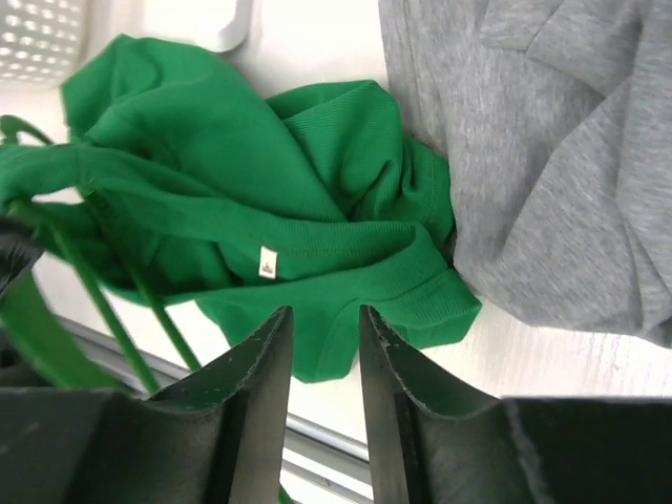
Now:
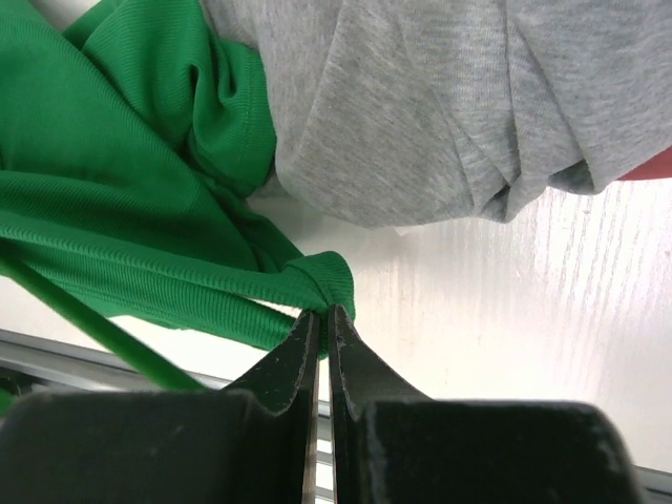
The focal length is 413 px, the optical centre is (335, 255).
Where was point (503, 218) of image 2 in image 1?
[665, 344]
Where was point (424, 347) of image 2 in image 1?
hidden
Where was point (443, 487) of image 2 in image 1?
on the gripper
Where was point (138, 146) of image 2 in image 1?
[320, 213]
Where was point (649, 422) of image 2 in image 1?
out of view
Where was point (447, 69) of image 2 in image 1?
[656, 220]
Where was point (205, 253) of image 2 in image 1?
hidden
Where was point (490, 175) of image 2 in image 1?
[665, 308]
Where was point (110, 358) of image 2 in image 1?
hidden
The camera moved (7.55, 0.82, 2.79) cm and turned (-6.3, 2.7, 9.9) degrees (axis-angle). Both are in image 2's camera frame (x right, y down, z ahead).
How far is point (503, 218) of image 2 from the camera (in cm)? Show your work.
In image 1: (665, 344)
Lens distortion: small
With the camera's turn undone = (665, 344) rotated by (6.3, -2.7, -9.9) degrees = (637, 242)
Shift in x = 637 - 503 = 134 px
Pixels from centre = 637 - 335 = 302 px
Depth = (focal length * move right - pixels from centre * move ahead) / shift = (413 * 7.55 - 302 * 2.79) / 134 = (3118.15 - 842.58) / 134 = 2275.57 / 134 = 17.0 cm
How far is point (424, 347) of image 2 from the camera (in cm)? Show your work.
In image 1: hidden, so can't triangulate
Depth by eye: about 23.3 cm
